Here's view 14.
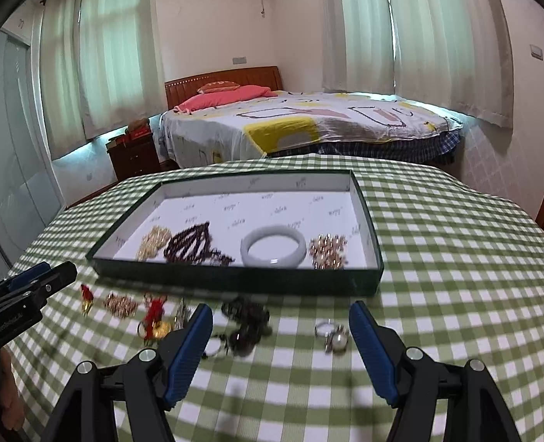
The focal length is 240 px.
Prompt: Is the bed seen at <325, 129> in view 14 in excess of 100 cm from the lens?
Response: nope

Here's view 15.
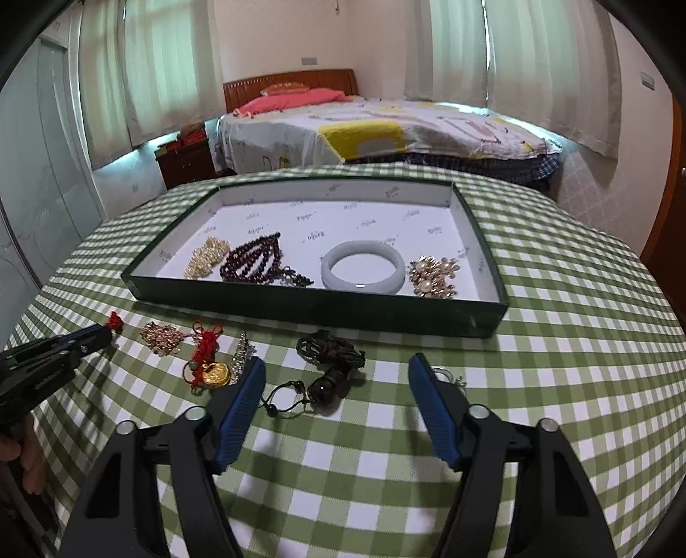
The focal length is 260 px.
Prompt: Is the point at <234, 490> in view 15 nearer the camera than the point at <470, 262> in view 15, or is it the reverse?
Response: Between the point at <234, 490> in view 15 and the point at <470, 262> in view 15, the one that comes first in depth is the point at <234, 490> in view 15.

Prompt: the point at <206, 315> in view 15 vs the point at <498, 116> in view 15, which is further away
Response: For the point at <206, 315> in view 15 versus the point at <498, 116> in view 15, the deeper object is the point at <498, 116> in view 15.

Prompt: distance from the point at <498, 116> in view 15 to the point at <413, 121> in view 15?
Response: The Euclidean distance from the point at <498, 116> in view 15 to the point at <413, 121> in view 15 measures 117.9 cm.

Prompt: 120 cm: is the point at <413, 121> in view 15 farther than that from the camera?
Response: nope

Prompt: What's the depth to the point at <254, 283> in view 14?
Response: From where the picture was taken, the point at <254, 283> in view 14 is about 19.7 cm away.

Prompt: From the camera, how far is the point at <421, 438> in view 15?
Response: The range from the camera to the point at <421, 438> in view 15 is 12.0 cm.

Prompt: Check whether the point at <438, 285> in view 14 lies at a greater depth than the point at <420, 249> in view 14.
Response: nope

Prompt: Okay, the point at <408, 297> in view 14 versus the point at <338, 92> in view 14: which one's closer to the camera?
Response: In the depth comparison of the point at <408, 297> in view 14 and the point at <338, 92> in view 14, the closer one is the point at <408, 297> in view 14.

